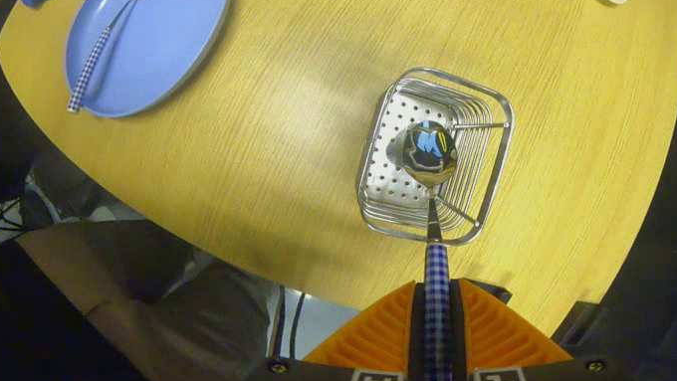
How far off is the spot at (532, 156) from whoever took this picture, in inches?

10.0

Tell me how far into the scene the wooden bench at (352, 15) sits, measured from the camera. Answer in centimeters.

24.2

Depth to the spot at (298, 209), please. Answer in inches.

10.7

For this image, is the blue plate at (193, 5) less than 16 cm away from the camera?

No

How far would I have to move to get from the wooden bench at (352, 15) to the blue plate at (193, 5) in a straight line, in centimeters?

15.5

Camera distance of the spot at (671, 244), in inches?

11.9

